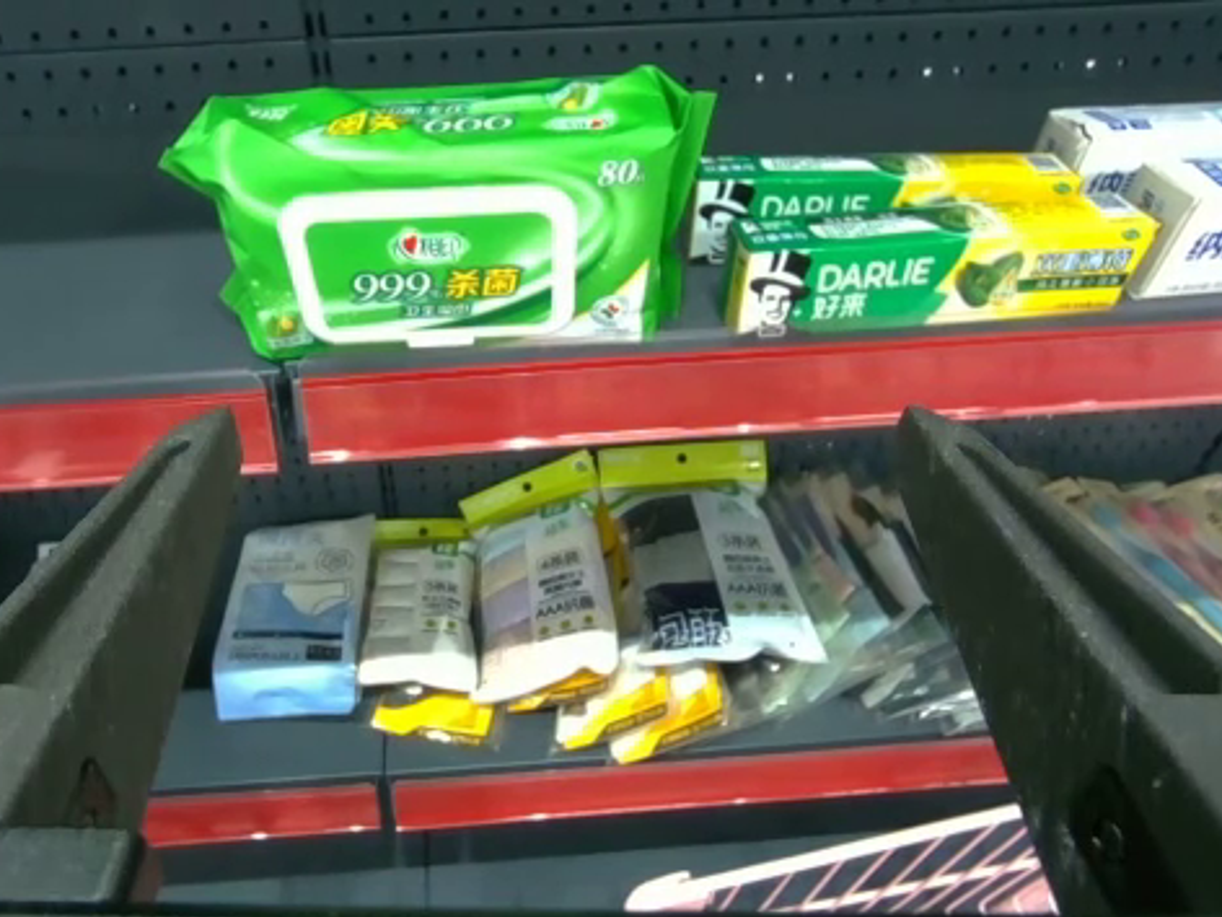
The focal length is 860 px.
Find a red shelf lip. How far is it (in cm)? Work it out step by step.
Position in the image: (814, 387)
Opposite edges: (812, 346), (817, 429)
Size in the image = √((817 − 812)² + (429 − 346)²) = 83 px
Physical size ≈ 4.0 cm
Depth = focal length × physical size ÷ size in the image = 860 × 4.0 ÷ 83 = 41.4 cm
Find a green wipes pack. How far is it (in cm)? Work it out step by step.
Position in the image: (451, 216)
Opposite edges: (222, 229), (687, 200)
Size in the image = √((687 − 222)² + (229 − 200)²) = 466 px
Physical size ≈ 18.4 cm
Depth = focal length × physical size ÷ size in the image = 860 × 18.4 ÷ 466 = 34.0 cm
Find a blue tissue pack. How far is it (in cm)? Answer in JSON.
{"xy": [283, 659], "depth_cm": 71.7}
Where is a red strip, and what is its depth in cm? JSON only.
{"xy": [14, 449], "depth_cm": 38.4}
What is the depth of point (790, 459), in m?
0.871
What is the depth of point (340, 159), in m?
0.320
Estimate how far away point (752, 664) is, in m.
0.708
